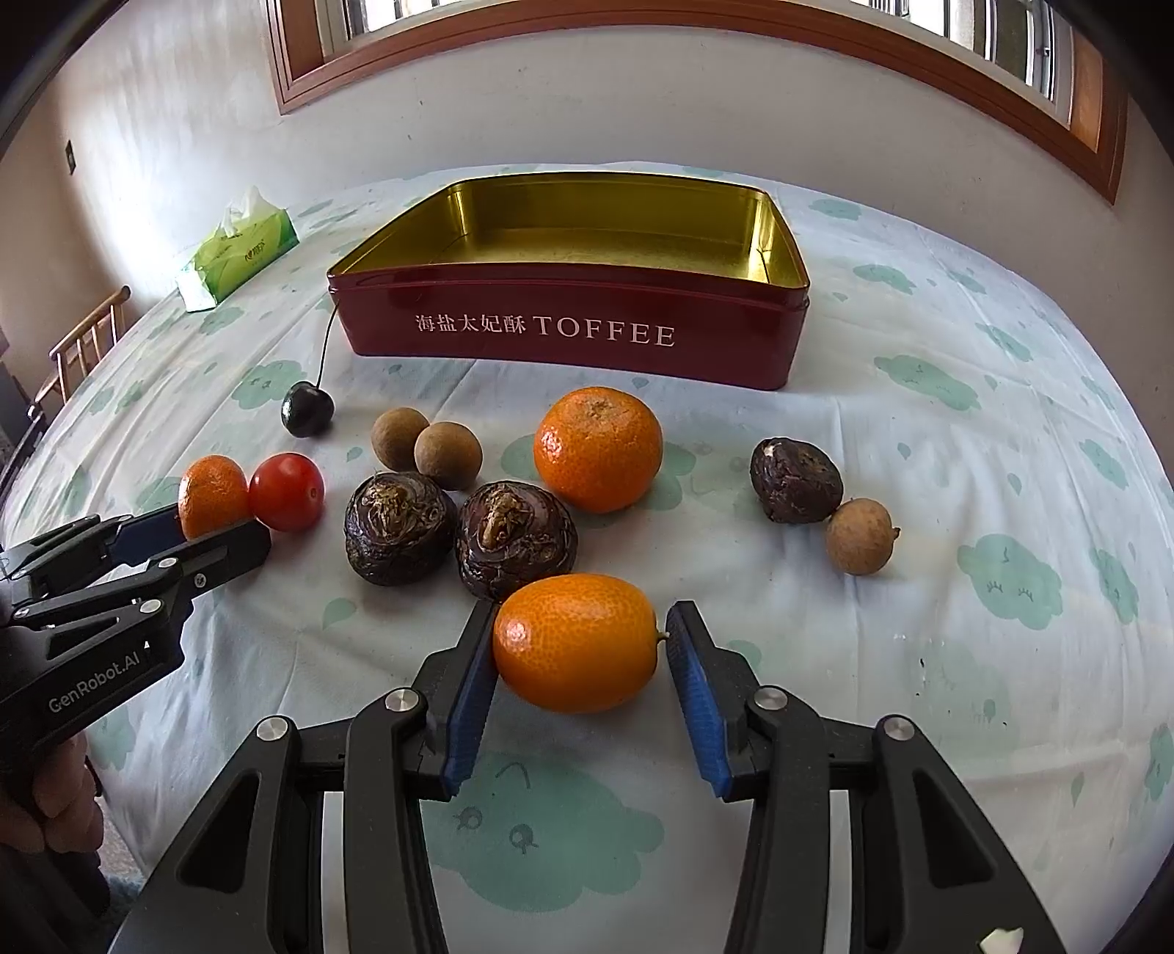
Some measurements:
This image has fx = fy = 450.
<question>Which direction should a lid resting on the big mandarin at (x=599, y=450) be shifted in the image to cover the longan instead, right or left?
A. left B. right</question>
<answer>B</answer>
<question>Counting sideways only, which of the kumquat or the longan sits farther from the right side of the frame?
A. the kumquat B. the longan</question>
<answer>A</answer>
